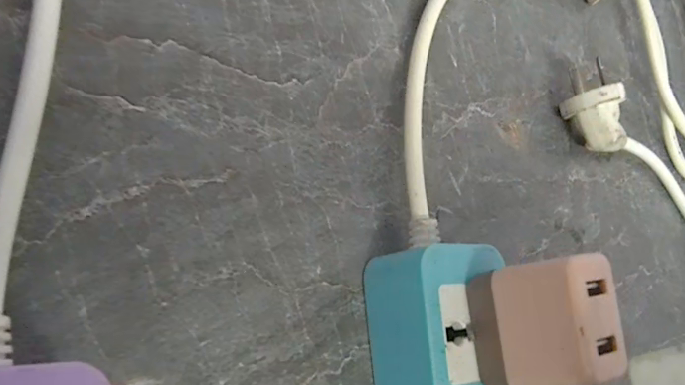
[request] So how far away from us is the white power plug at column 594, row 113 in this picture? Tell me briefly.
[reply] Around 34.7 cm.
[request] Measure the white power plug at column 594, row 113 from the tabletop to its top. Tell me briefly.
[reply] Its top is 3.1 cm up.
